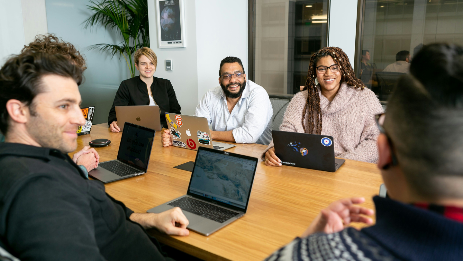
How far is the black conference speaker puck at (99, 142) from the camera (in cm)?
236.9
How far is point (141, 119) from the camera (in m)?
2.637
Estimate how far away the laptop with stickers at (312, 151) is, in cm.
169.8
